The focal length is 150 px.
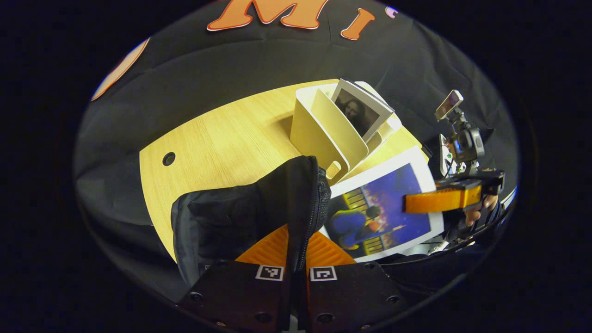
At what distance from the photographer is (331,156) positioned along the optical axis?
1.080 feet

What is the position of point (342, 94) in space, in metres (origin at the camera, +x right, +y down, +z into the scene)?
(0.126, -0.231, 0.334)

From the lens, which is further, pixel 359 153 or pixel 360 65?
pixel 360 65

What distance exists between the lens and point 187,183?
0.35m

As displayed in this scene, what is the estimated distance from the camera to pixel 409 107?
79.3 centimetres

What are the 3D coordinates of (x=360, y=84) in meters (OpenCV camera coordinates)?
(0.234, -0.346, 0.409)

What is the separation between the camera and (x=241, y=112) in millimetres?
500

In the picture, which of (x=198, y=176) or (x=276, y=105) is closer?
(x=198, y=176)

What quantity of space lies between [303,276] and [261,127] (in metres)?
0.49

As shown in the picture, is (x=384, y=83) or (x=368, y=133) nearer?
(x=368, y=133)

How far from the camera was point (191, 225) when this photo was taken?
0.26 meters

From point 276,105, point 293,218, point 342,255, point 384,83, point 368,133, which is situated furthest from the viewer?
point 384,83

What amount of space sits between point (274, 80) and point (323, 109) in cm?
32.5

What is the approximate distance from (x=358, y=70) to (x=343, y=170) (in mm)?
829

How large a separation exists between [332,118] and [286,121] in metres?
0.19

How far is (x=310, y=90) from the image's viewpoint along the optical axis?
34.0cm

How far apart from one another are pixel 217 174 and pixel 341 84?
1.443ft

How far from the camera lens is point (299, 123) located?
367mm

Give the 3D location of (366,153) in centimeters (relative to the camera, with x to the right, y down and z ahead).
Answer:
(17.8, -4.6, 33.4)

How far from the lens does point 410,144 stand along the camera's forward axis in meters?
0.56

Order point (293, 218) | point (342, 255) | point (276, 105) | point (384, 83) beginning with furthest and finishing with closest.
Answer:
point (384, 83) → point (276, 105) → point (293, 218) → point (342, 255)

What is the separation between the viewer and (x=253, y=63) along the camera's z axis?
0.38 metres

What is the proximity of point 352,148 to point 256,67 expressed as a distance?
46.4 cm
